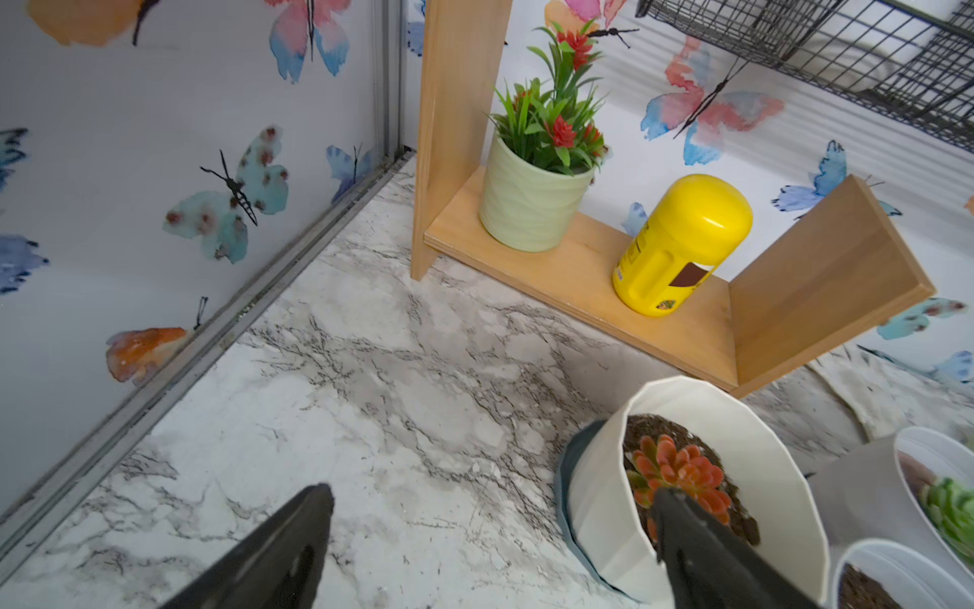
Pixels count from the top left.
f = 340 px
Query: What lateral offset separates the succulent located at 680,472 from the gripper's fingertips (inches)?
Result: Looks like 4.9 in right.
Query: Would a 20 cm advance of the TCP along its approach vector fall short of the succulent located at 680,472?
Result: no
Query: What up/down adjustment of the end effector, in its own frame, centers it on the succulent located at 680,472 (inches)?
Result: Move 4.1 in down.
